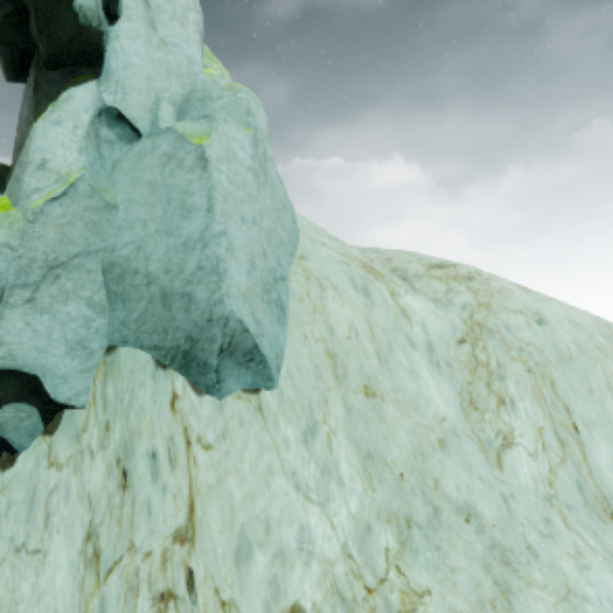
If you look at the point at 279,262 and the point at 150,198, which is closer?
the point at 150,198

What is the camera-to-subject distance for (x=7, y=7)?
14309 millimetres

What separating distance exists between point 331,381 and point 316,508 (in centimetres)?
276

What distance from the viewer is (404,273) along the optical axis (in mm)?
18811

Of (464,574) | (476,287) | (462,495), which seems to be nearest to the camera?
(464,574)

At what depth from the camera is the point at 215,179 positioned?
48.1 ft

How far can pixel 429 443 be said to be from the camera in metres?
15.3

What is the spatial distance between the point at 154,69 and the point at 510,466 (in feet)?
41.5

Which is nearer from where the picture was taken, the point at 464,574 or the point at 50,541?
the point at 464,574

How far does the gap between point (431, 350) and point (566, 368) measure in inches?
135

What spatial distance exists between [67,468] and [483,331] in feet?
33.8

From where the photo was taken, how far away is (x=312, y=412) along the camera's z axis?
50.3ft

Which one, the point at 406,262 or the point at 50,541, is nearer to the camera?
the point at 50,541

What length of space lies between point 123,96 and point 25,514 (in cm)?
967

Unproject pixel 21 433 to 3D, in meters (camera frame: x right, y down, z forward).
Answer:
(-6.47, 2.76, 15.63)

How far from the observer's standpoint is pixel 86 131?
15.0m

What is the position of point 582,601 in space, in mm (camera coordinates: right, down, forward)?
(5240, 5466, 13530)

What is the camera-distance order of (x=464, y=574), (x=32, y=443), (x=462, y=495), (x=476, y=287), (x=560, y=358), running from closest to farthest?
1. (x=464, y=574)
2. (x=462, y=495)
3. (x=32, y=443)
4. (x=560, y=358)
5. (x=476, y=287)

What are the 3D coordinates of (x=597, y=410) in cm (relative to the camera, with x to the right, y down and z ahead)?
(700, 238, 1653)

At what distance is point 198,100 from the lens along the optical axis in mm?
17256

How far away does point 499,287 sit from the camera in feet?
60.6

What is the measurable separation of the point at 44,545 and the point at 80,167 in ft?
26.5

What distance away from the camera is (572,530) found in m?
14.7
